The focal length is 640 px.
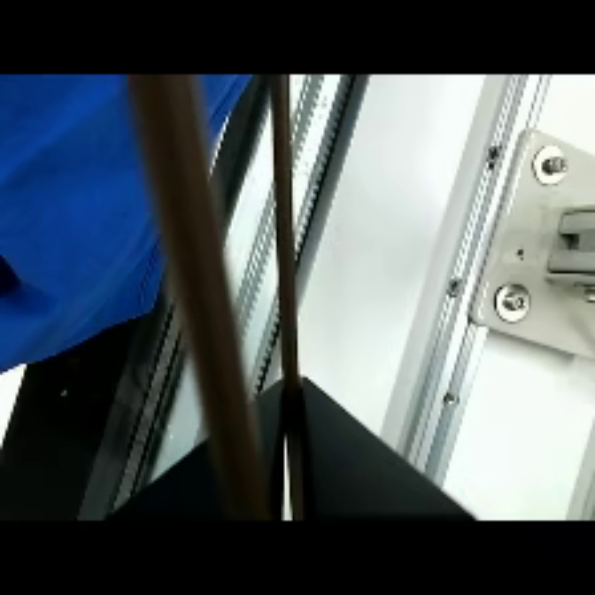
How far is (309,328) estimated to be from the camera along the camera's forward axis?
0.296 meters

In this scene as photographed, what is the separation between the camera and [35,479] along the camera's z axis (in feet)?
0.887

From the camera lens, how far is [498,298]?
303 mm

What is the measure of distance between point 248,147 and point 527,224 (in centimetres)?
13.8

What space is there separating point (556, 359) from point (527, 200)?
0.092m

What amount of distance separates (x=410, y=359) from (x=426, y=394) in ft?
0.060

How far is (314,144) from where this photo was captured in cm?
29.6

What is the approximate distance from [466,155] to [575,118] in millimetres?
66

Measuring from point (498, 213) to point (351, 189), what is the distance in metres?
0.072

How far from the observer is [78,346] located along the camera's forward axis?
27.3 centimetres

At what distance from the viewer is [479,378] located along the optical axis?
326 mm

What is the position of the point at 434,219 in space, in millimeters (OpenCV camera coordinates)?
(77, -43, 312)

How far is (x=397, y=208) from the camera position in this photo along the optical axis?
0.306 m

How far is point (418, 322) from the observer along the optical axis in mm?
314

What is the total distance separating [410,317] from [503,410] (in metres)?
0.075

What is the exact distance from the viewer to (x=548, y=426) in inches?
13.50

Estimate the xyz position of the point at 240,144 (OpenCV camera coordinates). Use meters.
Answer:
(-0.017, -0.073, 0.287)

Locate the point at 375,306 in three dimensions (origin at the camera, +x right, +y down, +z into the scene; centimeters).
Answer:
(4.7, 0.0, 30.6)
